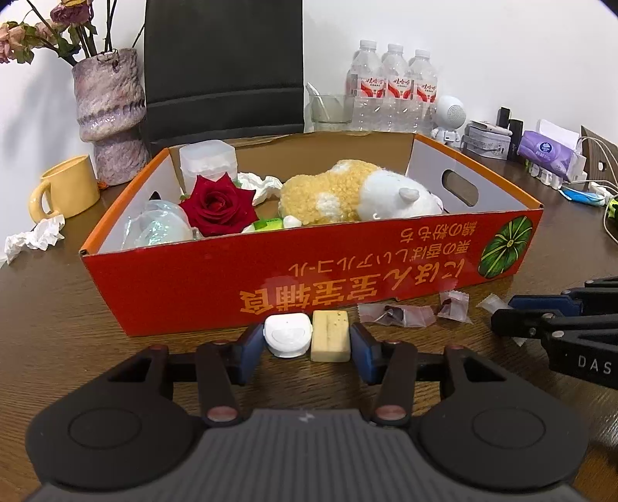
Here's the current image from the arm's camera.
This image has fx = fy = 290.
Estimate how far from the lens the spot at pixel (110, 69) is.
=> Looks like 300 mm.
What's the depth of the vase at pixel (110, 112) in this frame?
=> Depth: 340 mm.
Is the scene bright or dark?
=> Bright
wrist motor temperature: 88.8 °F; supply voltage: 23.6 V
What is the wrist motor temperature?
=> 88.8 °F
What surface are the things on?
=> A dark brown wooden table
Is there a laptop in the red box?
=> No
